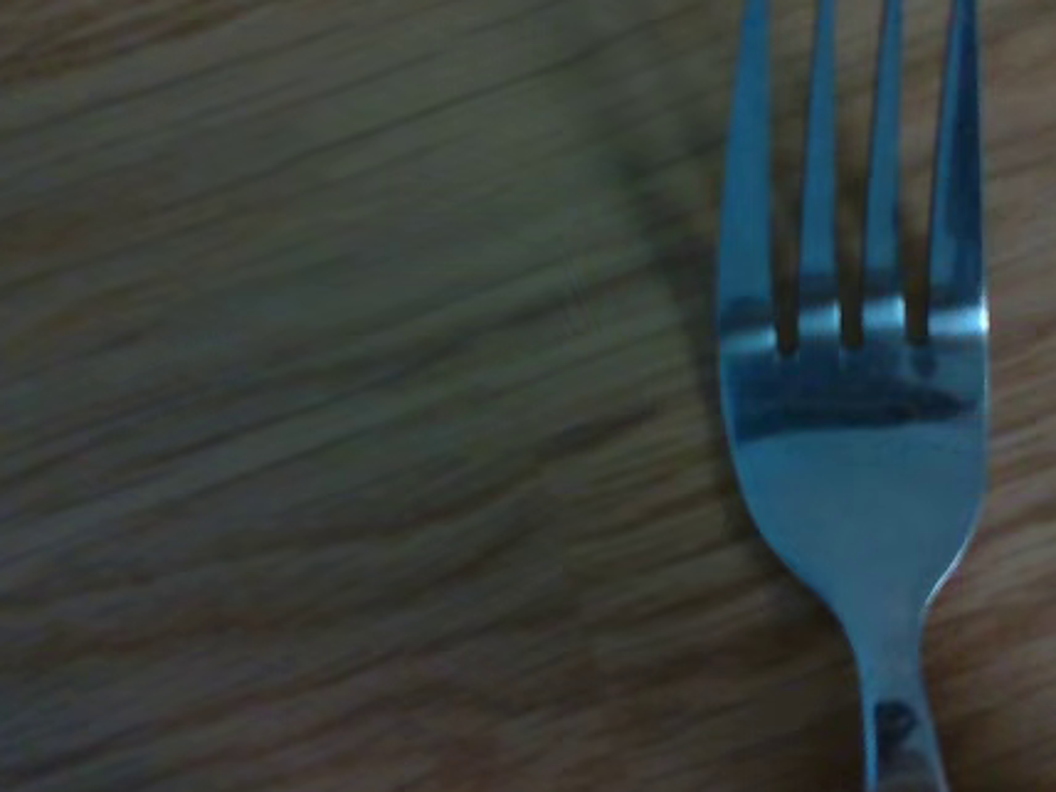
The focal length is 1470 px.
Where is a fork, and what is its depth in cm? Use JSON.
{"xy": [854, 430], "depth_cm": 14.5}
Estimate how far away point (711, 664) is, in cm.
14.9
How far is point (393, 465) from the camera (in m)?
0.15
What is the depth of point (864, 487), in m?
0.14
